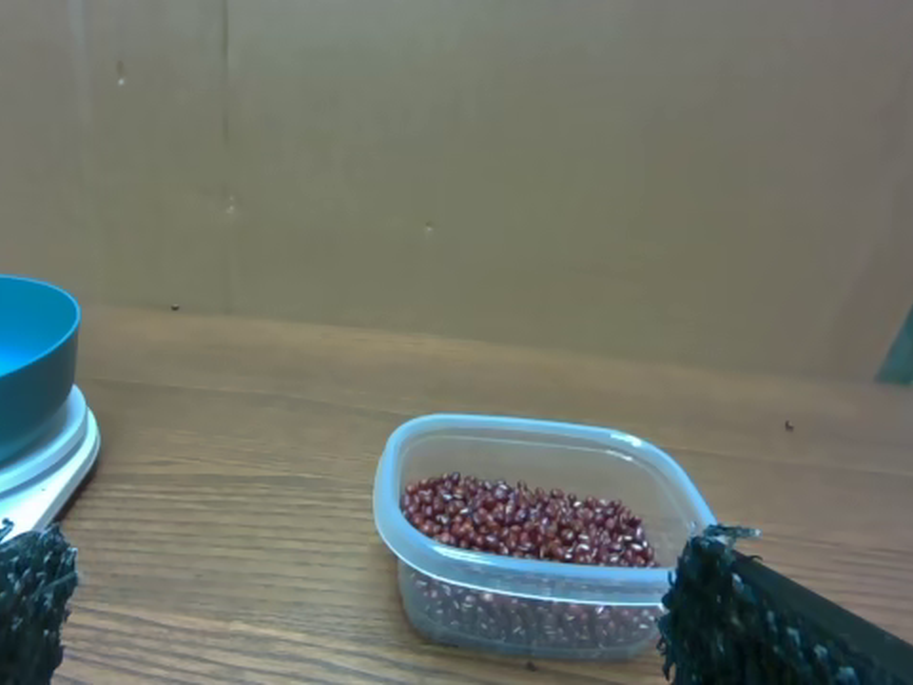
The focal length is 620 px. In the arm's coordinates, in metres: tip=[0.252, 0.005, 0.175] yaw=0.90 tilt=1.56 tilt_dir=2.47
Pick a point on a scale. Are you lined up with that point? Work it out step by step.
Scale: at (56, 457)
Spot straight below the gripper: below the image
Offset right in the image ~ -0.173 m
Offset up in the image ~ 0.218 m
Image right, in the arm's axes = (cos(yaw), sin(yaw)) = (cos(0.90), sin(0.90)) = (0.622, 0.783)
Image up, in the arm's axes = (-sin(yaw), cos(yaw)) = (-0.783, 0.622)
Move = offset right * image right + offset up * image up = -0.173 * (0.622, 0.783) + 0.218 * (-0.783, 0.622) = (-0.278, 0.000) m
Target = tip + move = (0.252, 0.005) + (-0.278, 0.000) = (-0.026, 0.005) m
Length of the move = sqrt((-0.278)**2 + 0.000**2) = 0.278 m
Lined up (within 0.02 m)? 0.278 >= 0.02, so no
